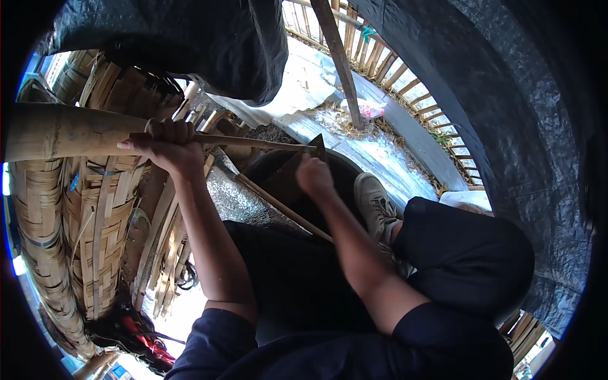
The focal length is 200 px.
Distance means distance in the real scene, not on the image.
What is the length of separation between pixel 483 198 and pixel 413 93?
2.706 ft

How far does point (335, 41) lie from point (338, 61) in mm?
98

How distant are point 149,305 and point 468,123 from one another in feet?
4.450

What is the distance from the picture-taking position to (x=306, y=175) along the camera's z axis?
0.449m

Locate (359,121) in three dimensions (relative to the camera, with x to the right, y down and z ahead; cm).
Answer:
(28.9, -31.9, 91.6)

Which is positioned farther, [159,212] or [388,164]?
[388,164]

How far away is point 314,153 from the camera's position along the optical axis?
23.21 inches

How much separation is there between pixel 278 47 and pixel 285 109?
13.26 inches

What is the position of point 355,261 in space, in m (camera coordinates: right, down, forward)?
(0.105, 0.148, 0.348)

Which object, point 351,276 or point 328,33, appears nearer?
point 351,276

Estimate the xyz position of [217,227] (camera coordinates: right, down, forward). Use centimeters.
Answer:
(-13.9, 7.1, 29.3)

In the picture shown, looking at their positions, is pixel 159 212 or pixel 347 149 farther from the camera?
pixel 347 149

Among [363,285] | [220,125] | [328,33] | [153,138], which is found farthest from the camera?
[328,33]

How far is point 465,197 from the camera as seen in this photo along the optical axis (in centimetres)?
73.6

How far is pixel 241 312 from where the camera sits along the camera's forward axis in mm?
261

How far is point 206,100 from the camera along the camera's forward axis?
109.2 centimetres

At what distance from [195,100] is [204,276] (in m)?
1.215

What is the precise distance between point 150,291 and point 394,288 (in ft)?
2.874

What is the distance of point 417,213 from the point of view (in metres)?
0.367

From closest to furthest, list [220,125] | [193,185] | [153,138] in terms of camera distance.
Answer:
[153,138] < [193,185] < [220,125]

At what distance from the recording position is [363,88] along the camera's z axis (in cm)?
95.1

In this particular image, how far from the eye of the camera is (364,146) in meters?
0.988

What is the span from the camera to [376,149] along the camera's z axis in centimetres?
98.0
